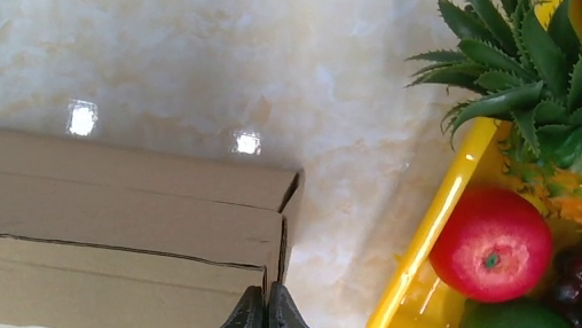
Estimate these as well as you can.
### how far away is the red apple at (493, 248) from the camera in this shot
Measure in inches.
Roughly 10.9 inches

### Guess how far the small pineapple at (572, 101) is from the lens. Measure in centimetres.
Roughly 22.6 centimetres

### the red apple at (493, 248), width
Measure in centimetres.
Roughly 6.6 centimetres

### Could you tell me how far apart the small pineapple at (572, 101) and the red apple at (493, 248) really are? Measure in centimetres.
Roughly 9.4 centimetres

